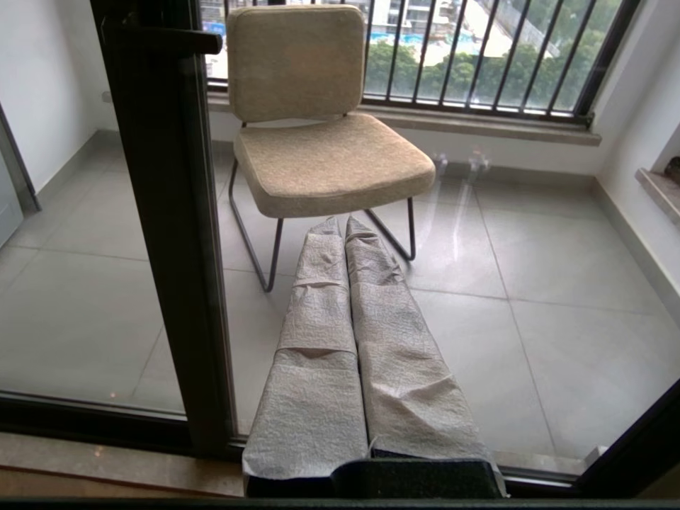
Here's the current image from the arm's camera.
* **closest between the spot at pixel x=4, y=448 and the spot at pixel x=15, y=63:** spot at pixel x=4, y=448
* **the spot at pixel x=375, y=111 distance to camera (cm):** 214
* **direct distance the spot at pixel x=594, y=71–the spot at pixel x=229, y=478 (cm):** 216
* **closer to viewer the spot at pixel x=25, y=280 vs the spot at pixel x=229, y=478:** spot at pixel x=229, y=478
